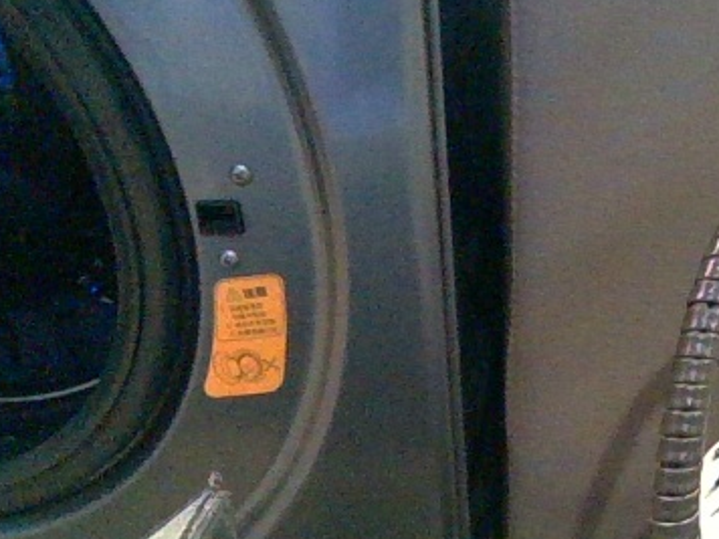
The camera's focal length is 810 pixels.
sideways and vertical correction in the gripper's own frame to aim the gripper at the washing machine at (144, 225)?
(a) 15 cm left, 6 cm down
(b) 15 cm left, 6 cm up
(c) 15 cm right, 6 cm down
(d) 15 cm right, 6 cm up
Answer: (a)
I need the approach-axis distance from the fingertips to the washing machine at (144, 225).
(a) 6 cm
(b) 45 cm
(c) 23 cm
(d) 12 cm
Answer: (c)
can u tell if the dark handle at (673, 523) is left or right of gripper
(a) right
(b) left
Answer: (a)
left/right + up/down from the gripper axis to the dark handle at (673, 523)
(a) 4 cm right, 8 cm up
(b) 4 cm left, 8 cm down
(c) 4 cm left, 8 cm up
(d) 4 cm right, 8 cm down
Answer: (d)
